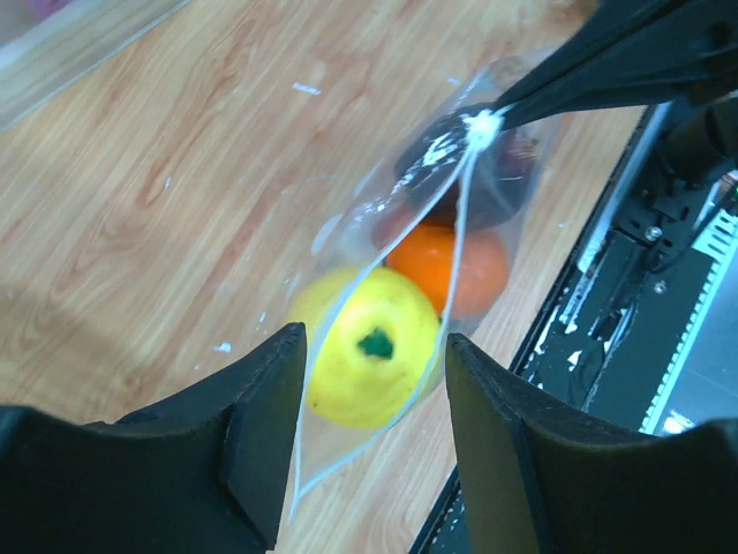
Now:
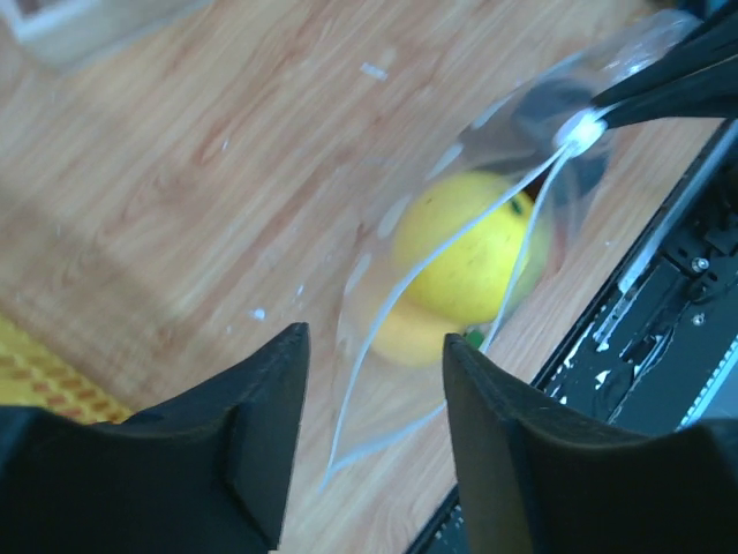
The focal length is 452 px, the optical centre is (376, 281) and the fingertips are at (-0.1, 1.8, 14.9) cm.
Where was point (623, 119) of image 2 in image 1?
[516, 119]
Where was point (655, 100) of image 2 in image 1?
[536, 102]
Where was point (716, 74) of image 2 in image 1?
[577, 75]
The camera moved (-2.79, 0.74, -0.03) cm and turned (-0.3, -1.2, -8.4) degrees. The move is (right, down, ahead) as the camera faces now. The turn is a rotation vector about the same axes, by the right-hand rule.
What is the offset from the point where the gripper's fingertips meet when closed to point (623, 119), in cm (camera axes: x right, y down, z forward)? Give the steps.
Same point in image 1: (516, 119)
Lens distortion: small
Without the rotation = (516, 119) rotated by (0.3, 1.2, 8.4) degrees = (549, 138)
Parallax in x = 549 - 623 = -74 px
Pixels from centre = 549 - 376 = 173 px
Depth = (focal length × move right - pixels from centre × move ahead) / parallax = (452 × (-2.79) - 173 × (-0.03)) / (-74) = (-1261.08 - (-5.19)) / (-74) = -1255.89 / (-74) = 17.0 cm
Right of the camera ≈ 9.5 cm
Down from the camera ≈ -6.1 cm
From the fingertips = (right, down, depth) - fingertips = (9.5, -6.1, 17.0) - (-0.1, 1.8, 14.9) = (9.6, -7.9, 2.1) cm
Between the fingers? no
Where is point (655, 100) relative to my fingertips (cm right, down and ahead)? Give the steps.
Same point in image 1: (536, 102)
Lens distortion: small
Without the rotation = (536, 102) rotated by (0.3, 1.2, 8.4) degrees = (572, 124)
Parallax in x = 572 - 655 = -83 px
Pixels from centre = 572 - 376 = 196 px
Depth = (focal length × move right - pixels from centre × move ahead) / parallax = (452 × (-2.79) - 196 × (-0.03)) / (-83) = (-1261.08 - (-5.88)) / (-83) = -1255.2 / (-83) = 15.1 cm
Right of the camera ≈ 9.5 cm
Down from the camera ≈ -6.1 cm
From the fingertips = (right, down, depth) - fingertips = (9.5, -6.1, 15.1) - (-0.1, 1.8, 14.9) = (9.6, -7.9, 0.2) cm
Between the fingers? no
